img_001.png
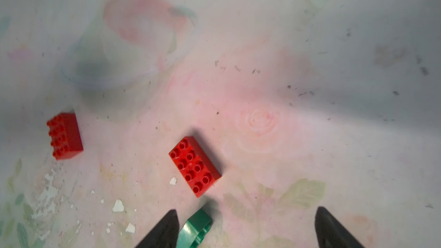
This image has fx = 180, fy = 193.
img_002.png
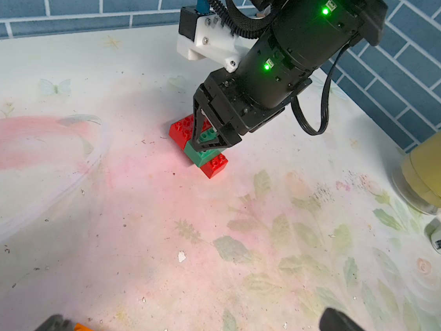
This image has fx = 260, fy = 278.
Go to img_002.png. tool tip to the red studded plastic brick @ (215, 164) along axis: 0.25 m
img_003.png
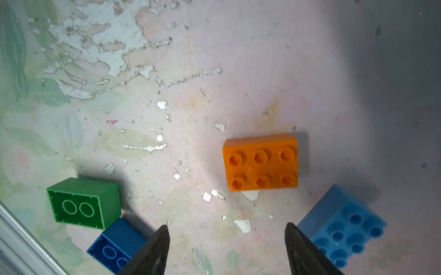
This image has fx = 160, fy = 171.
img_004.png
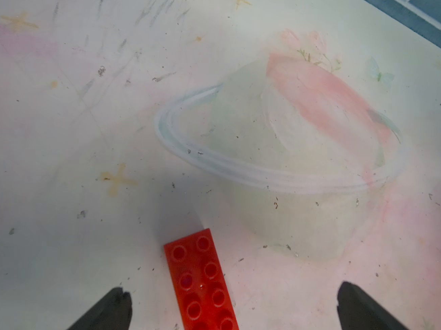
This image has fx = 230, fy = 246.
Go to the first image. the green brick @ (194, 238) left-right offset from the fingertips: 0.05 m left
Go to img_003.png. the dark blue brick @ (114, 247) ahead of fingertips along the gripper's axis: 0.02 m
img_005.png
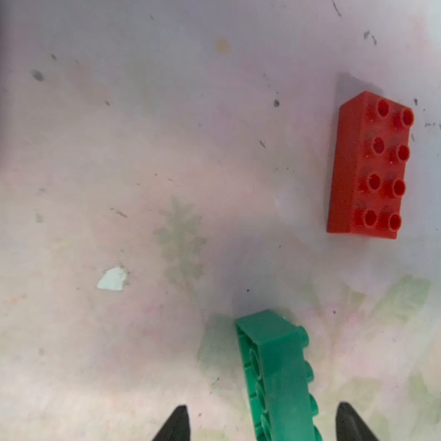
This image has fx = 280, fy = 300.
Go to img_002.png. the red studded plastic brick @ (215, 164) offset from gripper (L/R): 0.03 m right
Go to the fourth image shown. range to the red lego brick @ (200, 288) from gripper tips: 0.06 m
